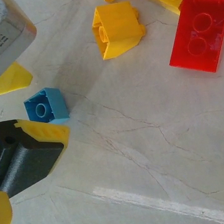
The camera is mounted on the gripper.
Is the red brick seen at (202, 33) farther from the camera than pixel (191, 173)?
no
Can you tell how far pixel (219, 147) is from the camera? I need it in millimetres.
about 174 mm
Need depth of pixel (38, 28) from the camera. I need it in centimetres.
about 26.0 cm
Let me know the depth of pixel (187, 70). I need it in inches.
about 7.3 in
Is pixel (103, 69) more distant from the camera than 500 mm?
no
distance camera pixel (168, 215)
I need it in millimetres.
about 194 mm
